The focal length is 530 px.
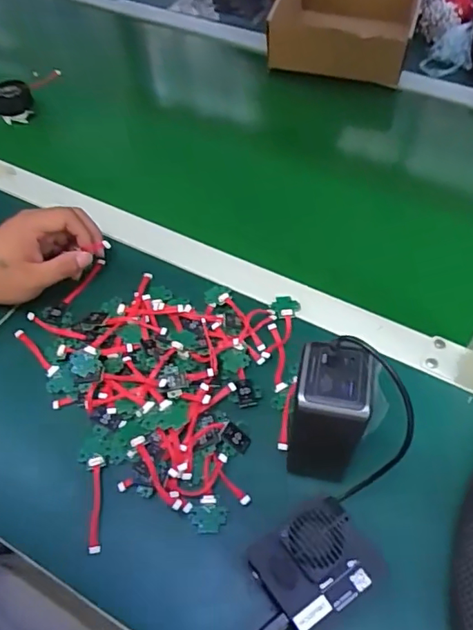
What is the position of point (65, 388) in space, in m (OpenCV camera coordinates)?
(-0.154, 0.067, 0.482)

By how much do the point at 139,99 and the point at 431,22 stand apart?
0.70 metres

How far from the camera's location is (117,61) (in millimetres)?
1131

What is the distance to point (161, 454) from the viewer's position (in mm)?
441

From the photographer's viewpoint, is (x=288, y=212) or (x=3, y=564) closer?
(x=3, y=564)

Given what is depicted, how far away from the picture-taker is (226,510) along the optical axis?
418 mm

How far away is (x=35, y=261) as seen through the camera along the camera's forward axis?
1.653 feet

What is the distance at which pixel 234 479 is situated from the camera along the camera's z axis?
434 mm

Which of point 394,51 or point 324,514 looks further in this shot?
point 394,51

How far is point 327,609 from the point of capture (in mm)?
354

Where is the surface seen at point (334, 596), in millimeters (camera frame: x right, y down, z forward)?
(66, 188, 357)

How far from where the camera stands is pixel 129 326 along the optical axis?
20.15 inches

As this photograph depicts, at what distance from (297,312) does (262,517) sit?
8.01 inches

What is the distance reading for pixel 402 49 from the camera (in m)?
0.71

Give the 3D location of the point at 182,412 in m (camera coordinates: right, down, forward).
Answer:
(-0.046, 0.084, 0.456)

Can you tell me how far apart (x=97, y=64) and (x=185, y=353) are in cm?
90.7

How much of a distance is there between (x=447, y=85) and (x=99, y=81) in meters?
0.78

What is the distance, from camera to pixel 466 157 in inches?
34.25

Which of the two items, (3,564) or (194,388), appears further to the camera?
(3,564)

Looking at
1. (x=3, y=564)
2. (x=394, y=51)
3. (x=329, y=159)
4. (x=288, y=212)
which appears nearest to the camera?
(x=3, y=564)

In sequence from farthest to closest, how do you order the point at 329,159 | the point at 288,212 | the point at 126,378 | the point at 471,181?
the point at 288,212 → the point at 329,159 → the point at 471,181 → the point at 126,378

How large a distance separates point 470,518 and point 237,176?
116.6 cm

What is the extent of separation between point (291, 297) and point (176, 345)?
0.13 metres
